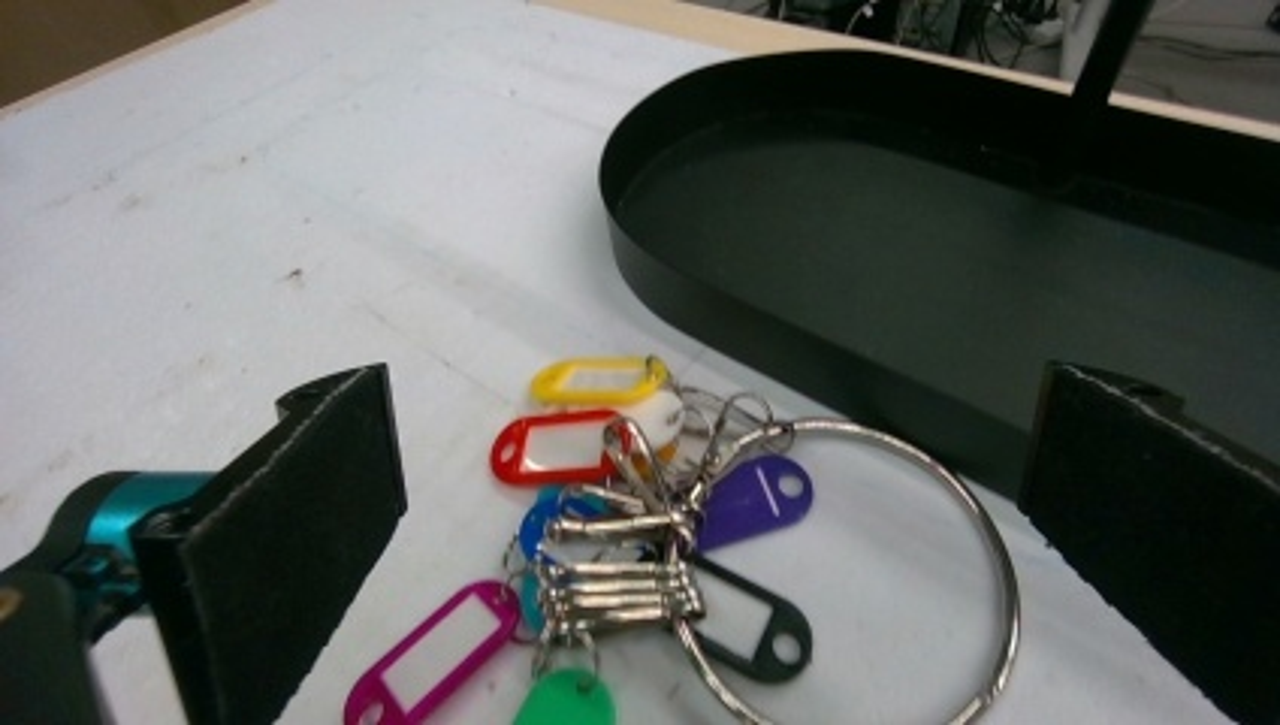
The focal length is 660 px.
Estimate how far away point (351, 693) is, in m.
0.160
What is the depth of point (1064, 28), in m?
1.572
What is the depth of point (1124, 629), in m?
0.154
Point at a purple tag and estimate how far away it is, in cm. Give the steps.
Location: (762, 493)
Edge pixels: (704, 513), (808, 480)
Span in the image = sqrt((808 - 704)**2 + (513 - 480)**2) = 109 px
Real span ~ 3.2 cm
Distance = focal length * real span / span in the image = 660 * 3.2 / 109 = 19.4 cm
